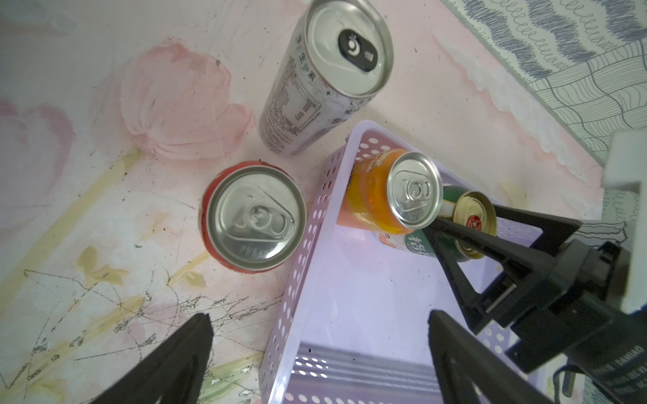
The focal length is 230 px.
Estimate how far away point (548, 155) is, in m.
0.47
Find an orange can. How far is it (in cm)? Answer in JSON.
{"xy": [394, 191], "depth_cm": 16.3}
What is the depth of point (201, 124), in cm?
22.2
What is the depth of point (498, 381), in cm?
6.1
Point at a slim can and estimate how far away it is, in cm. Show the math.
Pixel: (252, 216)
Edges: (202, 198), (302, 236)
Size in the image = √((302 - 202)² + (236 - 198)²) = 107 px
True size ≈ 5.8 cm
Depth = focal length · true size / size in the image = 230 · 5.8 / 107 = 12.5 cm
